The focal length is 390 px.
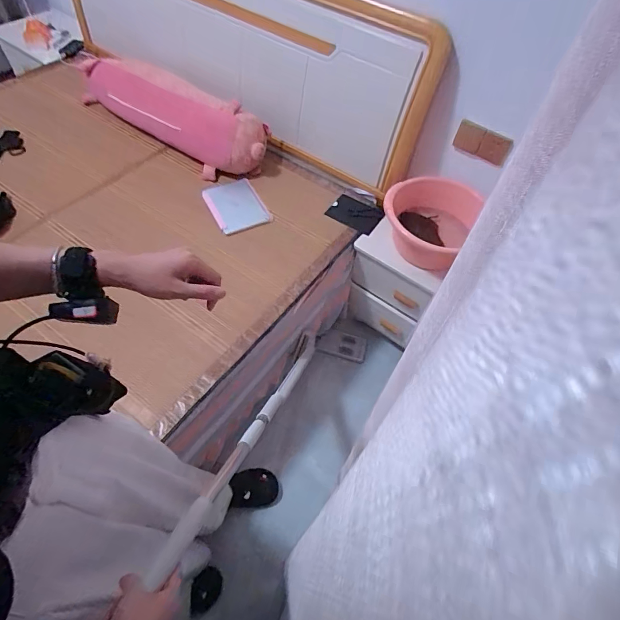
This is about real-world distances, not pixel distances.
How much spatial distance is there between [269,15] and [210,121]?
1.328 ft

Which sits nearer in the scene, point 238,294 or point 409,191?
point 238,294

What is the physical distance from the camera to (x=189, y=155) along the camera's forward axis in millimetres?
1536

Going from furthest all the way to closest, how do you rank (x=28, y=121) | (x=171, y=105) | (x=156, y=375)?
(x=28, y=121) > (x=171, y=105) > (x=156, y=375)

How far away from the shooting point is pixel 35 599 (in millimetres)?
396

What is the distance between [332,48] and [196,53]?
2.095ft

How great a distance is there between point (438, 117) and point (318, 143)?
537 millimetres

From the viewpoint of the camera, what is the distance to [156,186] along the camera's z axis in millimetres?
1499

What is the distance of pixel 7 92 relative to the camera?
5.764 ft

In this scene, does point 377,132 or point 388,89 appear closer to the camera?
point 388,89

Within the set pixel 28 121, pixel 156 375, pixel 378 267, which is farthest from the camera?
pixel 28 121

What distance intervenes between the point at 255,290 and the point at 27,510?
0.860m

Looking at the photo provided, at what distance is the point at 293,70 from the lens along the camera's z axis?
139.4cm

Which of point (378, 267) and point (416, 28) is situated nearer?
point (416, 28)

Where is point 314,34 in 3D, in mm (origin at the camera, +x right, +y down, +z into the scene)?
(14, -897, 1269)

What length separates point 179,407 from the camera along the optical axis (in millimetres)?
982

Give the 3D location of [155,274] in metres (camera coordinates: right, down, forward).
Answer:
(-0.188, -0.043, 0.473)

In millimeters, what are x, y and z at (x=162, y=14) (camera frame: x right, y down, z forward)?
(-584, -1170, 1543)

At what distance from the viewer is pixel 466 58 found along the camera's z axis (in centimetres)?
102.6

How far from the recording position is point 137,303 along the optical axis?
111.9cm

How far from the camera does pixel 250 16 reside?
1359 mm

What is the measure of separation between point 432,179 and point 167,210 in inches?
36.85

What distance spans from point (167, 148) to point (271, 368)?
99.7 cm
